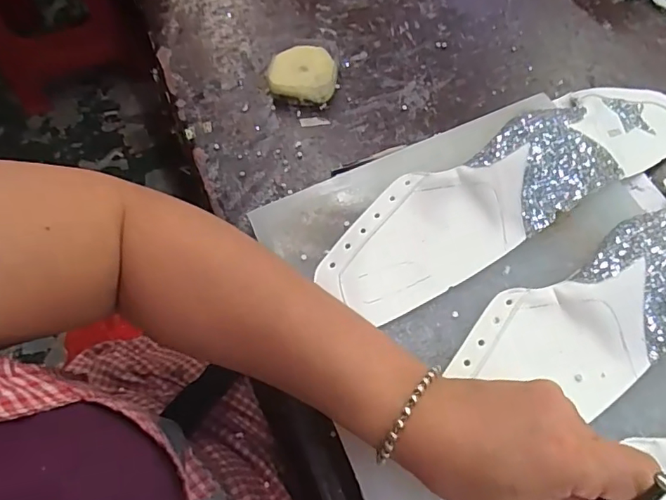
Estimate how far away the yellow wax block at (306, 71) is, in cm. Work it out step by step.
Endpoints: (266, 75), (337, 75)
Physical span ~ 7.0 cm
Span in the image = 337 - 266 = 71 px
Focal length ~ 510 px
Distance from the camera = focal length * physical span / span in the image = 510 * 7.0 / 71 = 50.3 cm
